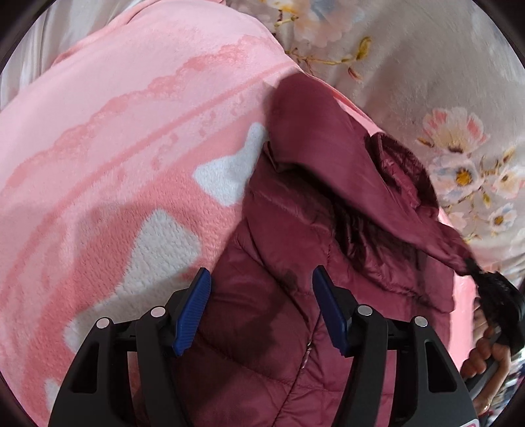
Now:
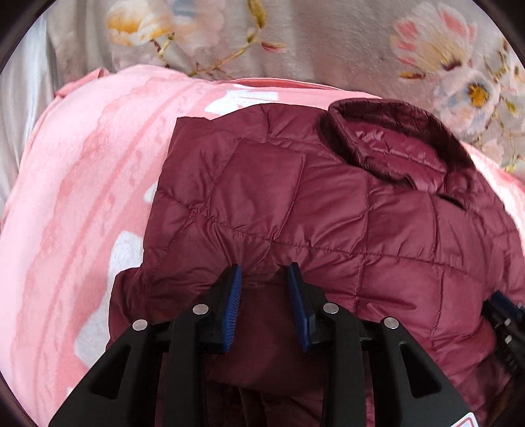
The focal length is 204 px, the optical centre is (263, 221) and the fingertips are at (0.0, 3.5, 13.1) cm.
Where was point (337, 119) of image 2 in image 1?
[379, 141]
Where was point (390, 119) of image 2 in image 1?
[400, 158]
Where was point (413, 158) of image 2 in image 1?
[404, 186]
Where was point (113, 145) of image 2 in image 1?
[248, 65]
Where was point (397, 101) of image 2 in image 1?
[410, 151]
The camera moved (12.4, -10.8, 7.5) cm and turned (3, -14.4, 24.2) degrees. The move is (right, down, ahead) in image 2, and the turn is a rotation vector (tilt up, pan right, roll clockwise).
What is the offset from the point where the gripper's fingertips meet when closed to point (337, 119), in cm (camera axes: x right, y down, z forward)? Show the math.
Same point in image 1: (379, 141)
Lens distortion: too large to triangulate
Depth ≈ 18.5 cm
Right of the camera ≈ 7.8 cm
Down from the camera ≈ -10.7 cm
From the fingertips = (right, down, depth) − fingertips = (7.8, -10.7, 18.5) − (0.0, 3.5, 13.1) = (7.8, -14.2, 5.4) cm
Between the fingers? no
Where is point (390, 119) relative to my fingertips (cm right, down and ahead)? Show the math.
Same point in image 1: (400, 158)
Lens distortion: too large to triangulate
Depth ≈ 21.4 cm
Right of the camera ≈ 17.4 cm
Down from the camera ≈ -13.9 cm
From the fingertips = (right, down, depth) − fingertips = (17.4, -13.9, 21.4) − (0.0, 3.5, 13.1) = (17.4, -17.4, 8.3) cm
Between the fingers? no
